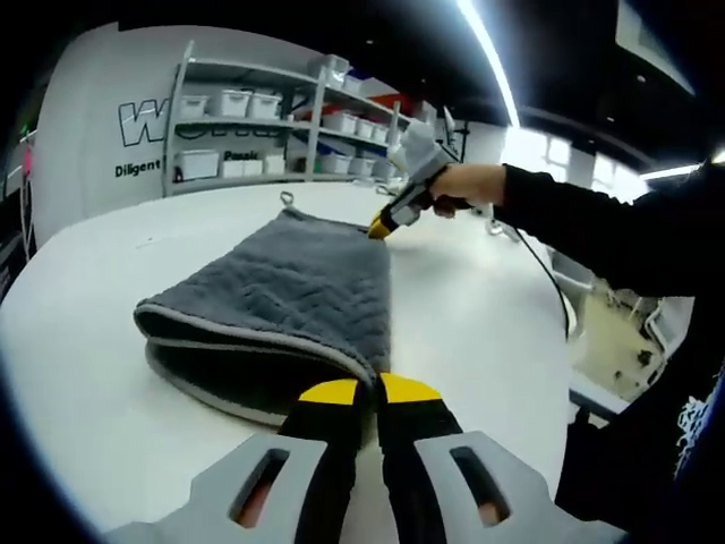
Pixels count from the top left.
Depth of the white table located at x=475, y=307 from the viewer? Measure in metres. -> Around 0.25 meters.
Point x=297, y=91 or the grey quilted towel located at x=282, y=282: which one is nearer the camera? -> The grey quilted towel located at x=282, y=282.
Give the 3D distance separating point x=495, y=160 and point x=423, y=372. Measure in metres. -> Around 5.51 meters.
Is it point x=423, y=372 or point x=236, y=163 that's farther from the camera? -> Point x=236, y=163.
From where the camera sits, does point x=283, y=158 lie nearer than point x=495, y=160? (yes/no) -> Yes.
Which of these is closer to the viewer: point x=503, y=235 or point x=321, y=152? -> Point x=503, y=235.
